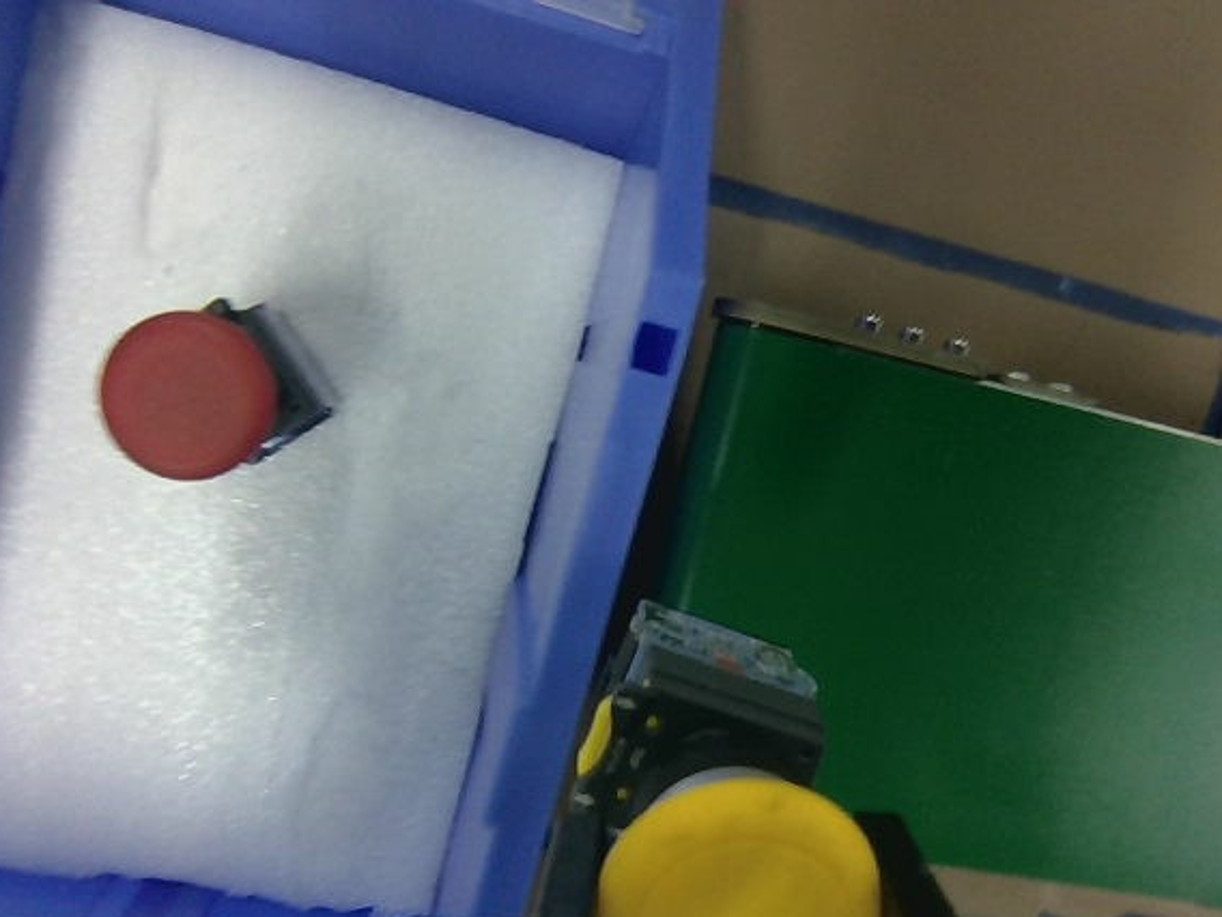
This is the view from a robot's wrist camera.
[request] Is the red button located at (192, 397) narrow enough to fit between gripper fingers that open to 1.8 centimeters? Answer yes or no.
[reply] No
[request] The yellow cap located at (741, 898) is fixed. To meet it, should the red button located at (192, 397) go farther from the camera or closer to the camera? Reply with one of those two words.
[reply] closer
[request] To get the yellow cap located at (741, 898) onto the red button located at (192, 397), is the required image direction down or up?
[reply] up
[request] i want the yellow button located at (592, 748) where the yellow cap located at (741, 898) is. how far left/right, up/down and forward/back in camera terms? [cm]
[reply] 2.1 to the right, 1.0 down, 4.0 back
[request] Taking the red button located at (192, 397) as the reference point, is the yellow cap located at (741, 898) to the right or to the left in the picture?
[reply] right
